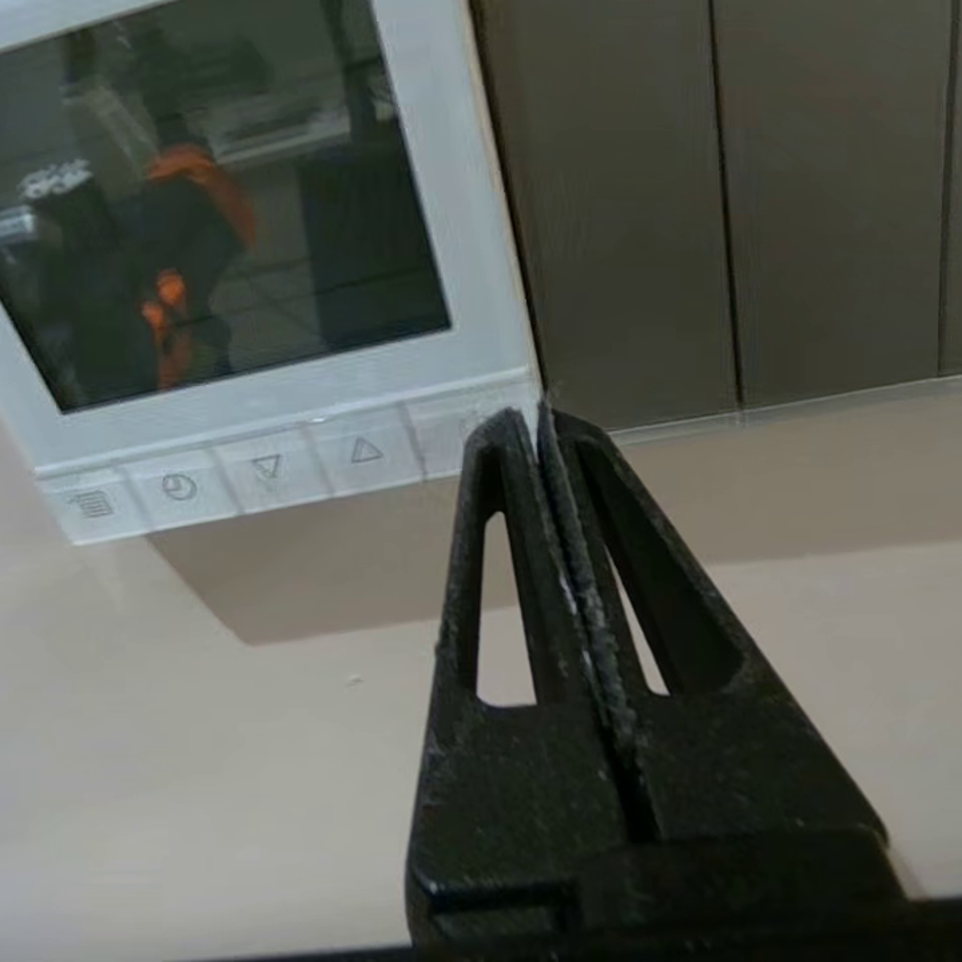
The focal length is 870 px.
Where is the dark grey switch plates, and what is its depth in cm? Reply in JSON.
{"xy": [834, 202], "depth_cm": 11.0}
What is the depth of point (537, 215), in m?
0.114
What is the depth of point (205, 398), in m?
0.128
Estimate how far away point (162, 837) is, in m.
0.210
